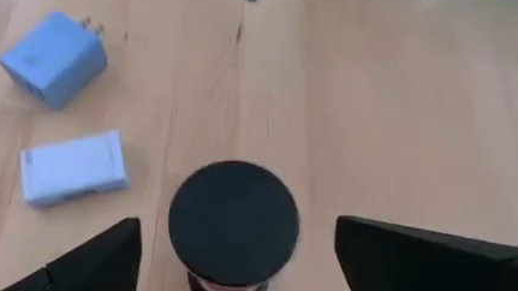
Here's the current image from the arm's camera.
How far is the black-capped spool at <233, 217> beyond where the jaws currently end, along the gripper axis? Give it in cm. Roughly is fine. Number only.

3

